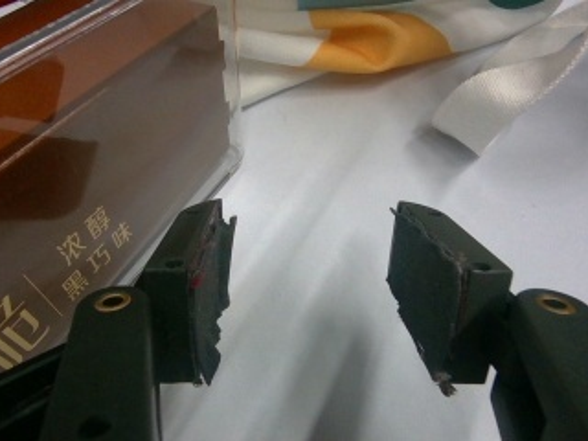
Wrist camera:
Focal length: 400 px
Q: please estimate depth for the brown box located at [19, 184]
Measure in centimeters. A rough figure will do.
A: 8
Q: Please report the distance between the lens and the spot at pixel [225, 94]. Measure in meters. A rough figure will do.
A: 0.13
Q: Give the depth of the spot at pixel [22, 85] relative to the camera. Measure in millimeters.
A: 69
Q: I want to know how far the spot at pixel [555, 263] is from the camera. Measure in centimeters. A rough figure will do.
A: 14
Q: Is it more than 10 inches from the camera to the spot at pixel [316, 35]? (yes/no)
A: No.
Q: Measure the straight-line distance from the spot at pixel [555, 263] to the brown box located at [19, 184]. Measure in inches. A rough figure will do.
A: 6
